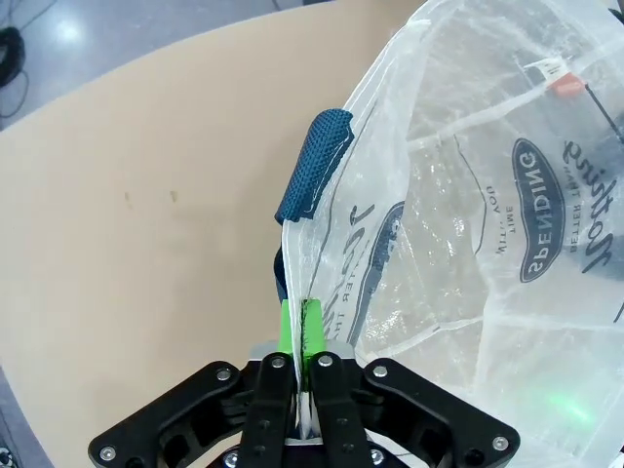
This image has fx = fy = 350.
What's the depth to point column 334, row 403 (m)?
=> Its depth is about 0.089 meters.
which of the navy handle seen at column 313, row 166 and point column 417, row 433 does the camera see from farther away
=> My answer is the navy handle seen at column 313, row 166.
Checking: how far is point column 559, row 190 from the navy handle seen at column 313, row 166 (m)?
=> 0.242 meters
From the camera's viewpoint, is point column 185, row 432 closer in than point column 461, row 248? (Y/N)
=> Y
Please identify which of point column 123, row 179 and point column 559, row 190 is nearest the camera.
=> That's point column 559, row 190.
